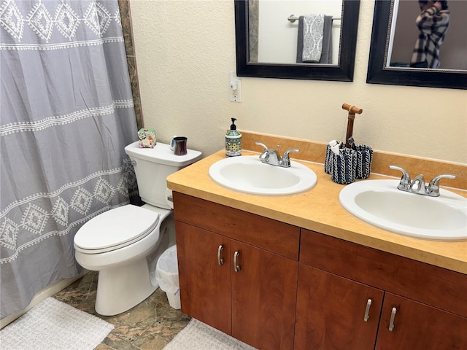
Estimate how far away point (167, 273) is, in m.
1.825
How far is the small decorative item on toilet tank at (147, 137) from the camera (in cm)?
198.7
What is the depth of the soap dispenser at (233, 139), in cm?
165.8
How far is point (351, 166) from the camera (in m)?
1.369
